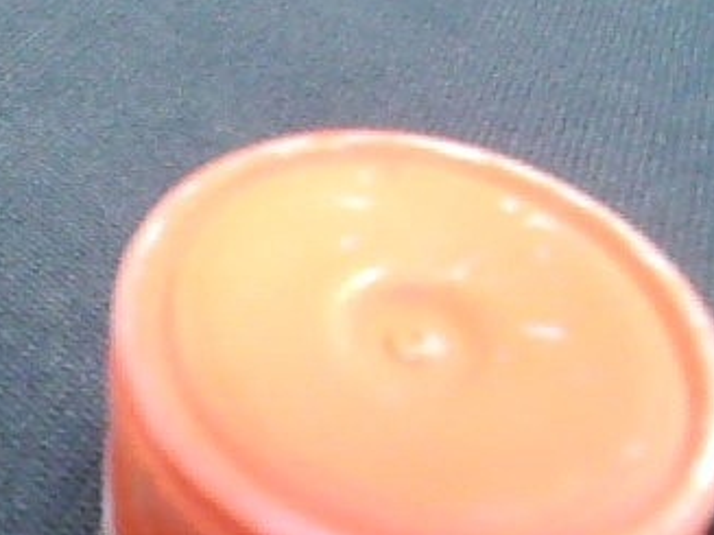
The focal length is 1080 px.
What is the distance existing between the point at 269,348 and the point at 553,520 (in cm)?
2.2

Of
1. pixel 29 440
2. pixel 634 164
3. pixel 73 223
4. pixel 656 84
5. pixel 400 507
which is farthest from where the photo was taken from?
pixel 656 84

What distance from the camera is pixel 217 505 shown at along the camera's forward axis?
7.2 cm

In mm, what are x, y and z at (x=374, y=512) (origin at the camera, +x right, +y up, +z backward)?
(1, -16, -72)

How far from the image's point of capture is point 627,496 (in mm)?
75

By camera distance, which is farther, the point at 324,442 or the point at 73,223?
the point at 73,223

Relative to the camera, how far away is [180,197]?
90mm

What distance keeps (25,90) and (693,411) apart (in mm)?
149

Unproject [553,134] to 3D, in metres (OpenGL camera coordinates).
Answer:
(0.038, 0.026, -0.215)

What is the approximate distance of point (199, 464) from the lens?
0.237 ft

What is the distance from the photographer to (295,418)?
2.96 inches

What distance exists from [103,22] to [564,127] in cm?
9.5

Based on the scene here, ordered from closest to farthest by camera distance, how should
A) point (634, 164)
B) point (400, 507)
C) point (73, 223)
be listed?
1. point (400, 507)
2. point (73, 223)
3. point (634, 164)

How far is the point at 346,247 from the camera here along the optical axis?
8.7 cm

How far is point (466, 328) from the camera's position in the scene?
0.272 feet

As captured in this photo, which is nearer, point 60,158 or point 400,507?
point 400,507

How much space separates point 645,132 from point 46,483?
0.141 metres

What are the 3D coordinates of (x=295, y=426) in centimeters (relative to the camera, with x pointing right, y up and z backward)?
(-0.4, -1.1, -7.5)

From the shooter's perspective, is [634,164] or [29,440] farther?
[634,164]

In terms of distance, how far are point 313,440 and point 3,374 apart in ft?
0.287

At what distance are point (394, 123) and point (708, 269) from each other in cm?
6.1

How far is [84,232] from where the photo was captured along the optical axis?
172 mm

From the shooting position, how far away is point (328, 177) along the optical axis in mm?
93
